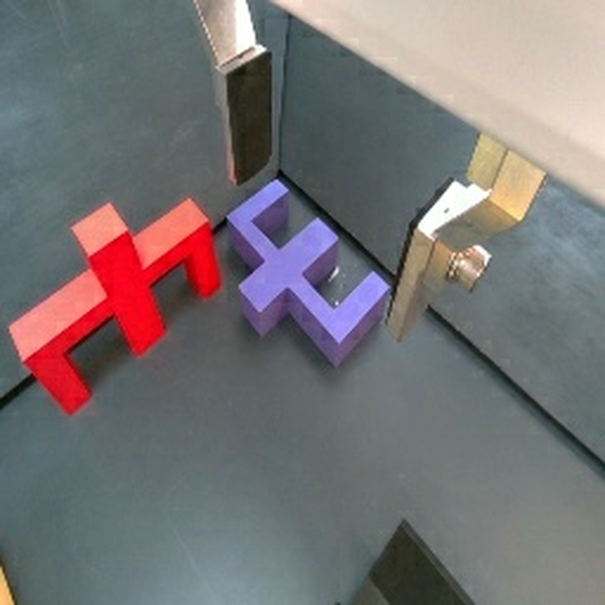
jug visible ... nope
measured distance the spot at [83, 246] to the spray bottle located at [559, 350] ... can't see any spray bottle
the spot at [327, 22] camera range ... 7.2 centimetres
